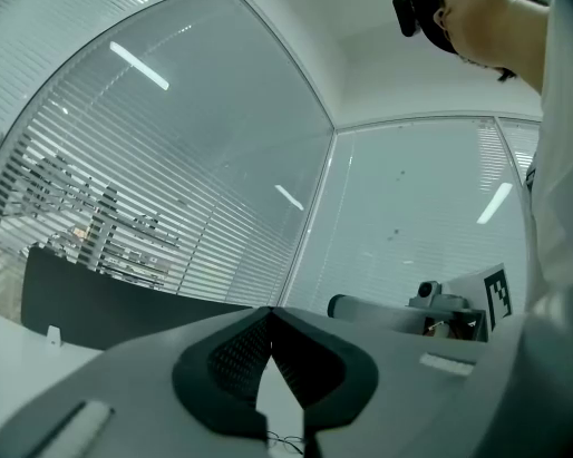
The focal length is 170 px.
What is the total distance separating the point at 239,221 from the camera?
2.205 ft

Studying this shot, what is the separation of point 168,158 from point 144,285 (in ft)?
1.332

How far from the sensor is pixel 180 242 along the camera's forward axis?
49.0 cm

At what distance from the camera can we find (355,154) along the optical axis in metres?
1.080

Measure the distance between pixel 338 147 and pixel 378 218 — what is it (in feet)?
2.202

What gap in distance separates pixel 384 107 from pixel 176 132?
147.2cm

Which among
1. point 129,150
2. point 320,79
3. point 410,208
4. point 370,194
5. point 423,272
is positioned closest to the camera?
point 129,150

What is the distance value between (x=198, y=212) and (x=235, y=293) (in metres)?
0.389

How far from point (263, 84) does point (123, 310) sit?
1076 millimetres

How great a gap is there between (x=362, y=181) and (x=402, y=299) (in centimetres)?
68.5

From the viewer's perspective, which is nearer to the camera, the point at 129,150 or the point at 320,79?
the point at 129,150

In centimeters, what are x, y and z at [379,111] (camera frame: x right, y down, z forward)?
(75.3, -91.6, 109.1)

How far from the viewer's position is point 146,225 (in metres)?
0.402

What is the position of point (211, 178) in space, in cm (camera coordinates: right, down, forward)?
(-26.9, -18.2, 55.5)

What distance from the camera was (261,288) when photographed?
81.7 cm

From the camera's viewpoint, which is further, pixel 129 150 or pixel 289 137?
pixel 289 137

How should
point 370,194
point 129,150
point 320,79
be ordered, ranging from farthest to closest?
point 320,79 → point 370,194 → point 129,150

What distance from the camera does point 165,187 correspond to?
17.13 inches

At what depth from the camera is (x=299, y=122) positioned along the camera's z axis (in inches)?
35.96

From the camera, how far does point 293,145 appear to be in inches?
35.19

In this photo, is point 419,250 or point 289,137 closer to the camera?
point 419,250

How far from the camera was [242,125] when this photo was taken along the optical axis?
2.039 ft

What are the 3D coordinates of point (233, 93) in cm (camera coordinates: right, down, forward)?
(-20.9, -56.7, 55.9)
